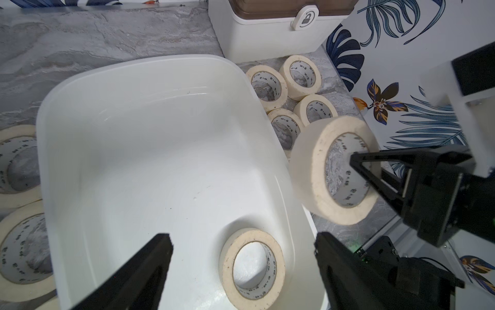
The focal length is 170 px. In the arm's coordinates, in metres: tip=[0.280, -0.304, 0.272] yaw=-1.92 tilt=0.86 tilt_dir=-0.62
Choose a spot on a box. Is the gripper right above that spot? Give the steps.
Box: pixel (133, 134)
Where the gripper would land: (204, 222)
Gap right in the picture ≈ -0.145 m
Gap up in the picture ≈ 0.149 m
Picture right, in the arm's axes = (cos(yaw), sin(yaw)) = (cos(-1.92), sin(-1.92)) = (-0.342, -0.940)
Picture up, in the arm's axes = (-sin(yaw), cos(yaw)) = (0.940, -0.342)
Move = gap right × picture right + gap up × picture up = -0.145 × (-0.342, -0.940) + 0.149 × (0.940, -0.342) = (0.190, 0.085) m
Target = tip + move = (0.280, -0.304) + (0.190, 0.085) = (0.470, -0.219) m
Length of the move = √(0.190² + 0.085²) = 0.208 m
Lined up (within 0.02 m)? 0.208 ≥ 0.02, so no
